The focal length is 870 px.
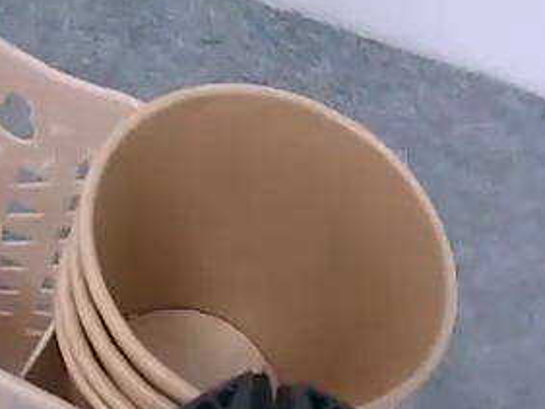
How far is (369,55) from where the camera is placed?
0.49 metres

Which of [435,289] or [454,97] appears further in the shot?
[454,97]

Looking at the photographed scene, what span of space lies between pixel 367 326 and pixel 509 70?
1.198 feet

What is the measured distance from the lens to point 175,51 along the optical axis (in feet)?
1.45

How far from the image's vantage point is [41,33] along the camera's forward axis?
41.7 centimetres

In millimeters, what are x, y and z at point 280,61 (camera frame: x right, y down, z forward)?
(4, -75, 462)

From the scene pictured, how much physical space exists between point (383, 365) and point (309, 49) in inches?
12.13

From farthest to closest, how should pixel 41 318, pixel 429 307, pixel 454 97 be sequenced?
1. pixel 454 97
2. pixel 41 318
3. pixel 429 307

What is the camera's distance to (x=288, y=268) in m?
0.22

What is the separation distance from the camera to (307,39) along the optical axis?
18.85 inches

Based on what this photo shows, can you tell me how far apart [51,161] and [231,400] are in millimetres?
126

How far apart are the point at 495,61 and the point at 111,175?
392mm

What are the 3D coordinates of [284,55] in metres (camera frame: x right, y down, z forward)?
(0.006, -0.079, 0.465)

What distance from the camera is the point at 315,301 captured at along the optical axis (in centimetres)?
21.6

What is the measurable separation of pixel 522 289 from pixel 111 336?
31.6cm

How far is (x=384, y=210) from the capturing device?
0.19 metres

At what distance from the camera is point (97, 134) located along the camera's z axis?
0.22 metres

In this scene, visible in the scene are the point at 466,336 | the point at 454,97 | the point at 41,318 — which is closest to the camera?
the point at 41,318

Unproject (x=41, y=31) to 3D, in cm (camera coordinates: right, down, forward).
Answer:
(-10.6, -7.9, 41.7)

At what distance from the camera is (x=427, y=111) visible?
1.576 ft

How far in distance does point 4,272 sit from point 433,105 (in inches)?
10.93

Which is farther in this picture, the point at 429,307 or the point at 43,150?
the point at 43,150

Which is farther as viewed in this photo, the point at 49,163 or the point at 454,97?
the point at 454,97
